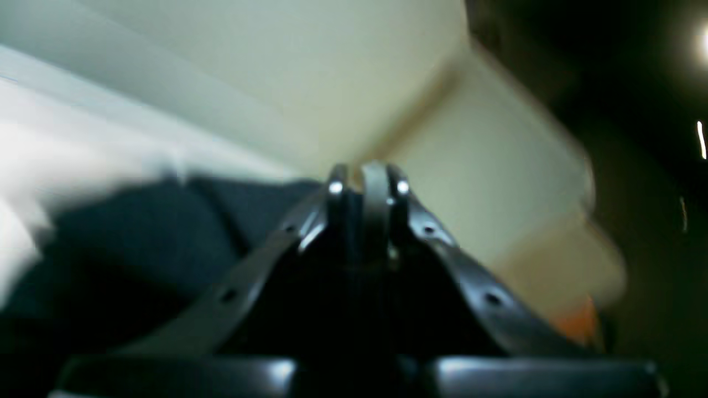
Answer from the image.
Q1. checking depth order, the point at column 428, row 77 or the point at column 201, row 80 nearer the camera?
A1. The point at column 201, row 80.

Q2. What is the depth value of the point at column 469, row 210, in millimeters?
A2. About 740 mm.

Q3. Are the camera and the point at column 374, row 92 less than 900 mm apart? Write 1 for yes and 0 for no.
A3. 1

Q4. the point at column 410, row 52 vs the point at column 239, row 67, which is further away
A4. The point at column 410, row 52.

